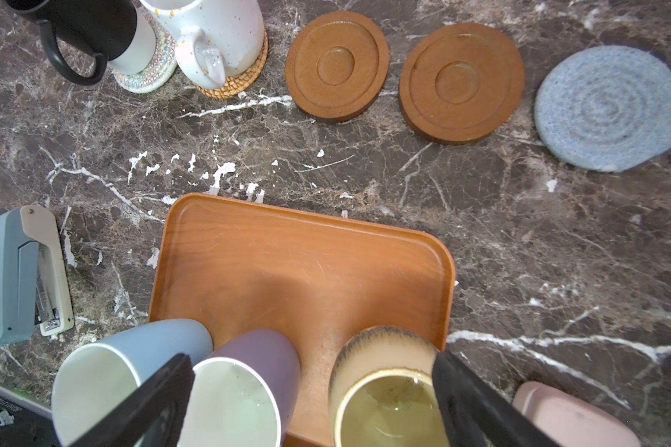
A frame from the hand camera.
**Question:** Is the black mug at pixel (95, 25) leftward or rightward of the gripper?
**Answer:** Left, as far as I can tell.

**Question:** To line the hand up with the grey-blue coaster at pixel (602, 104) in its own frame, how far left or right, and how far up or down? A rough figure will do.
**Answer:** The in-plane displacement from the gripper axis to the grey-blue coaster at pixel (602, 104) amounts to 26 cm to the right and 8 cm up.

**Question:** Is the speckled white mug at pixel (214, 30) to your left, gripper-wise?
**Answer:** yep

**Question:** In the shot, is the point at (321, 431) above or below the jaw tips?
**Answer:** The point at (321, 431) appears below the jaw tips in the shot.

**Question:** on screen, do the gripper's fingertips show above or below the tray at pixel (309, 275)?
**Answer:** The gripper's fingertips appear below the tray at pixel (309, 275) in the photo.

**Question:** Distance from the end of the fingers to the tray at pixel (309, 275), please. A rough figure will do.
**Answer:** It's 17 cm.

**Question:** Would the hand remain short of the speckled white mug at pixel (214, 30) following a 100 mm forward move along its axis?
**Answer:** yep

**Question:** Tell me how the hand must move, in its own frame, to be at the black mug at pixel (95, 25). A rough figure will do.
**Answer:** In the end effector's frame, the offset from the fingertips to the black mug at pixel (95, 25) is 21 cm to the left, 14 cm up and 25 cm forward.

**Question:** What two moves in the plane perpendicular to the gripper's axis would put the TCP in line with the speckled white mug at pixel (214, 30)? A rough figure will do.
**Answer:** Go 8 cm to the left and 13 cm up.

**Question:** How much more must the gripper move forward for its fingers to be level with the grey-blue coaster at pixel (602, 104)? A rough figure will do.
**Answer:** About 18 cm along the axis.

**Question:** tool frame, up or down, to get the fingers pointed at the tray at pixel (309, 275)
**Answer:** In the gripper's own frame, pointing straight at the tray at pixel (309, 275) requires the gripper to move down.

